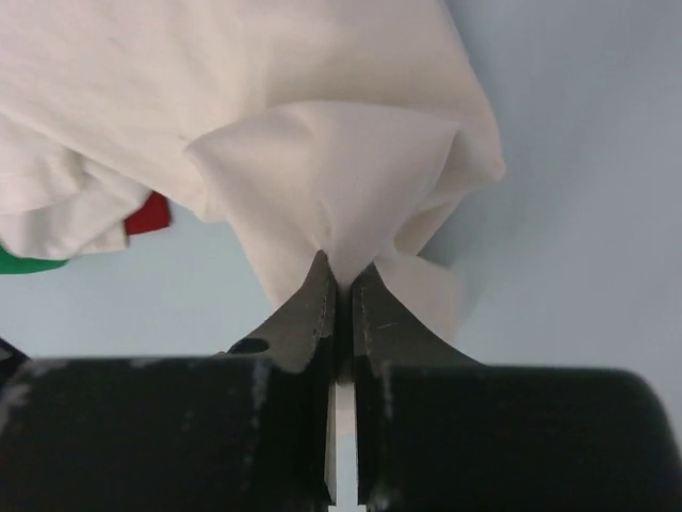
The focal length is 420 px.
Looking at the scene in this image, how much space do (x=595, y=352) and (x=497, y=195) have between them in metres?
0.10

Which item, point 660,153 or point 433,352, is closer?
point 433,352

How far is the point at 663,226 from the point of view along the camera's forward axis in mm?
194

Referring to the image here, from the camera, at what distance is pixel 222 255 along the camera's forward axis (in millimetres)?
272

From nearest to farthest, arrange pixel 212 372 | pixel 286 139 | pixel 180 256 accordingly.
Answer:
pixel 212 372 < pixel 286 139 < pixel 180 256

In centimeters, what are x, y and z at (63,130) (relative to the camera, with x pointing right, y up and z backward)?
(-14.1, 6.9, -20.3)

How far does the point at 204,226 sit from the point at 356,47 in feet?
0.52

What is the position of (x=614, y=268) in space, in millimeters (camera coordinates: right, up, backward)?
(143, -1, -203)

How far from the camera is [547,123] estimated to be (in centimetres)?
20.4

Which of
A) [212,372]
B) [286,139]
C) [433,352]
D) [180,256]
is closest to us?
[212,372]

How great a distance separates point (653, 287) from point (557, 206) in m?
0.06

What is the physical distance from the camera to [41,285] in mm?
331

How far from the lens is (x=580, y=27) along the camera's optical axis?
195 mm

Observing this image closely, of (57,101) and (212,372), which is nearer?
(212,372)

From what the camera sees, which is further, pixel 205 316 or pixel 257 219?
pixel 205 316

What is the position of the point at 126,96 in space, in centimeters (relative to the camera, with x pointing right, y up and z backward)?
(-10.7, 8.5, -20.0)

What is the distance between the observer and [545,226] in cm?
21.1

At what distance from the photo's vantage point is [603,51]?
0.19 meters

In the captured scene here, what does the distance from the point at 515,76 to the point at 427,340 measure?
7.48 inches

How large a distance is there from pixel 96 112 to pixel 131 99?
0.070 ft

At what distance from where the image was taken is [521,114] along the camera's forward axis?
0.21 meters

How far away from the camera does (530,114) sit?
8.10 inches

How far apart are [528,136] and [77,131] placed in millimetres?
235
